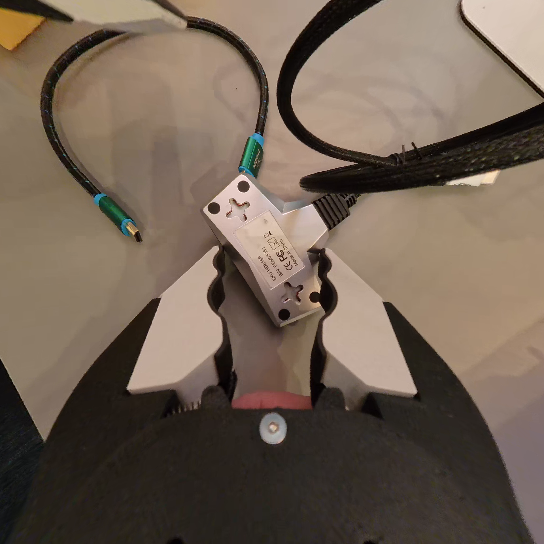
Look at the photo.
need distance pixel (365, 243) to pixel (160, 247)
In inches, please. Roughly is fine.
Answer: The estimated distance from pixel (160, 247) to pixel (365, 243) is 6 inches.
If I'm looking through this camera, how far away is pixel (539, 444)? In inches, please. Roughly is fine.
Answer: Pixel (539, 444) sits 6 inches from the camera.
What's the camera depth reading for pixel (22, 137)? In inches, please. Roughly is fine.
Answer: From the lens, pixel (22, 137) is about 7 inches away.
Give me the range from the camera to pixel (367, 28). In inches, please. Roughly is fine.
Answer: The depth of pixel (367, 28) is 8 inches.
Pixel (440, 102) is how far from pixel (539, 444)? In inches, please. Roughly is fine.
Answer: The segment joining pixel (539, 444) and pixel (440, 102) has a length of 10 inches.
Estimate how far from the lens pixel (440, 102) is. In inches, please. Roughly is fine.
Answer: The distance from the camera to pixel (440, 102) is 7 inches.
For the log: distance between pixel (22, 137) and pixel (195, 64)? In inches, please. Roughly is fine.
Answer: The actual distance between pixel (22, 137) and pixel (195, 64) is close to 6 inches.
